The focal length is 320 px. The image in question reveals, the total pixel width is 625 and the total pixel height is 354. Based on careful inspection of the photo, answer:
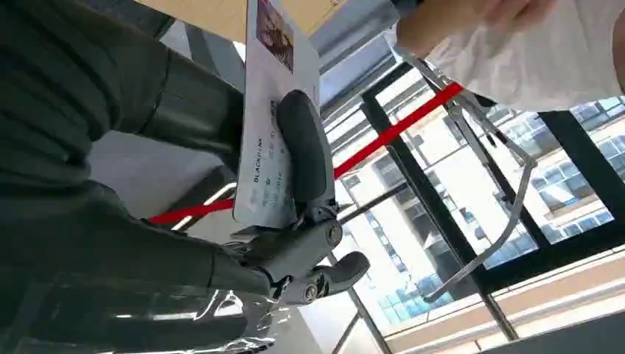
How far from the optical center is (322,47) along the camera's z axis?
2038 millimetres

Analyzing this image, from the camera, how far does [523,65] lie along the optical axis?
64.5 cm

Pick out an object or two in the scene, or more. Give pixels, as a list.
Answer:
- card (269, 141)

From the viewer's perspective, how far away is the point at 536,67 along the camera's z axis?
635 mm
